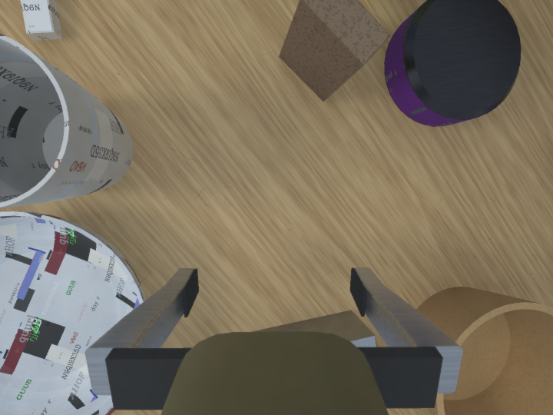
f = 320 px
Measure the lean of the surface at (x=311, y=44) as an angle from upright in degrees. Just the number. 0
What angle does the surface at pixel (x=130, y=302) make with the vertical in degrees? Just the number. 56
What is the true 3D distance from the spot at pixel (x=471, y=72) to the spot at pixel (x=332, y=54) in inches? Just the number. 4.1
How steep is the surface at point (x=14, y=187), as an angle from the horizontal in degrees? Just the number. 87
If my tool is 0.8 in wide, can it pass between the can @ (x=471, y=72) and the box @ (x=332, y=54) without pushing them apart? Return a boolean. true
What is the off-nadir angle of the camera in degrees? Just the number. 9
